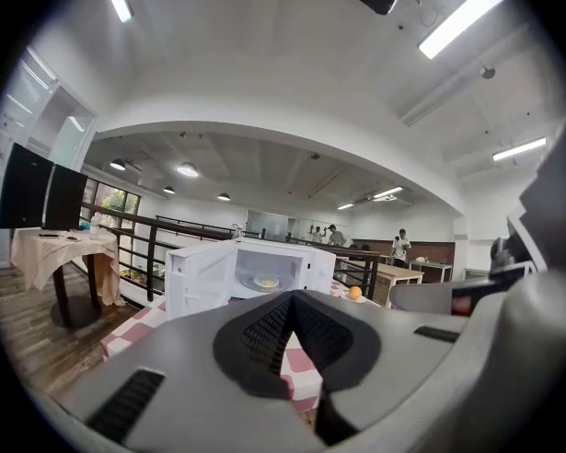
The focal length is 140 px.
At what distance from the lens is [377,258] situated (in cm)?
150.3

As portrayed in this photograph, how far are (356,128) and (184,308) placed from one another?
7.303 feet

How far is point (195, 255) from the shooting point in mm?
204

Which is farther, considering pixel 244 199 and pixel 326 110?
pixel 244 199

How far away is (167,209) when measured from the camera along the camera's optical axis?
12.993ft

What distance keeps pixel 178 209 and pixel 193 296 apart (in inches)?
201.77

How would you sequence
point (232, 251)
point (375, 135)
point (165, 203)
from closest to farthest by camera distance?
point (232, 251), point (375, 135), point (165, 203)

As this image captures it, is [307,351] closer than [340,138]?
Yes

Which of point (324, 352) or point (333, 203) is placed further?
point (333, 203)

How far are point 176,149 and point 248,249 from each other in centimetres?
390.8

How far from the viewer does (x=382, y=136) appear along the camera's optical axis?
153.7cm

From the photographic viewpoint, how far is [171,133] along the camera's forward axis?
2255 mm

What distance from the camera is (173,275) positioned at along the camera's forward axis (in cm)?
16.5

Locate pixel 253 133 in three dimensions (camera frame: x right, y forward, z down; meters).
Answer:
(-0.332, 1.373, -1.037)

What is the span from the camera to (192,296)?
19.7 centimetres

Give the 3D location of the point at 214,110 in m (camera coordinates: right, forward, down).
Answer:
(-0.778, 1.210, -1.322)

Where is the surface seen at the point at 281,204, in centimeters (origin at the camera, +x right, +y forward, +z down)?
(-5.9, 446.0, -70.2)

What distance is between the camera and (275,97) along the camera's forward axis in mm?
1315

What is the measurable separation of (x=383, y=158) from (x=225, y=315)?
7.280 ft

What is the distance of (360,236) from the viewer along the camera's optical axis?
4662 millimetres

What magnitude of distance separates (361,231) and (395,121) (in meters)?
3.796

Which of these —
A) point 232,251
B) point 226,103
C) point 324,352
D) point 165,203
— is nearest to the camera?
point 324,352

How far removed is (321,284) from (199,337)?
580 mm
